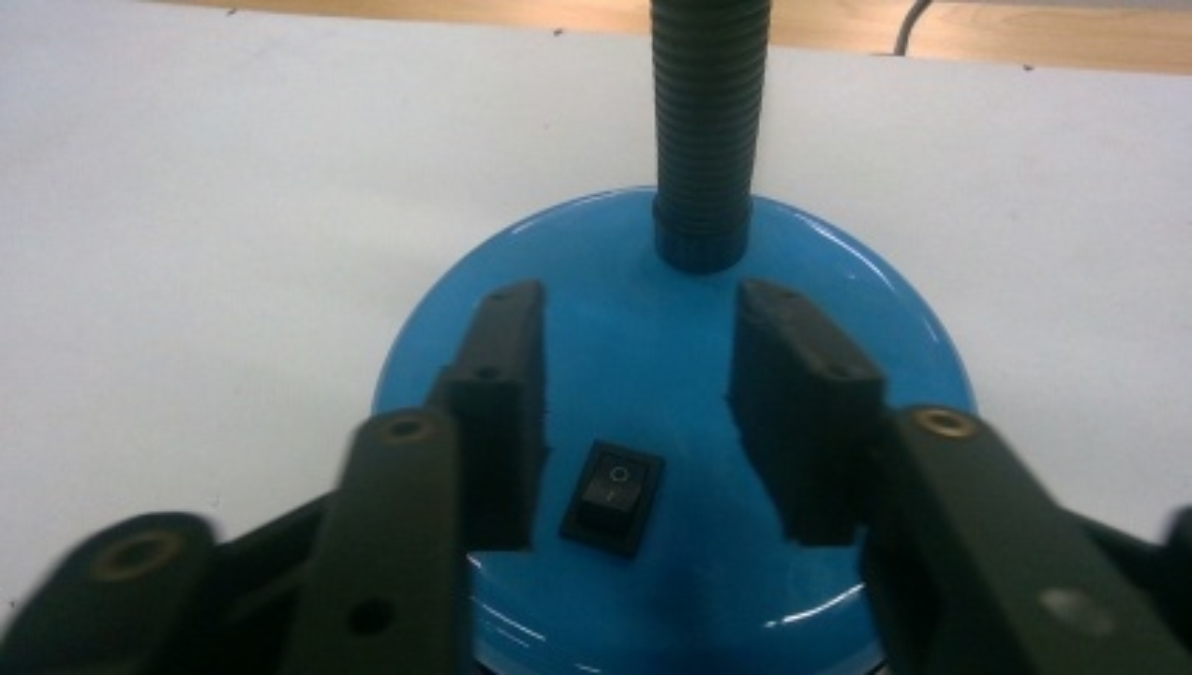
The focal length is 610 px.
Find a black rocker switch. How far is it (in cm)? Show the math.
Pixel: (622, 471)
Endpoints: (598, 543), (626, 452)
Size in pixels = √((626 − 598)² + (543 − 452)²) = 95 px
Physical size ≈ 1.8 cm
Depth = focal length × physical size / size in pixels = 610 × 1.8 / 95 = 11.6 cm
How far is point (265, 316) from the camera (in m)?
0.183
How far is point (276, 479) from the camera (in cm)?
14.9
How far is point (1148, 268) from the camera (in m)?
0.170
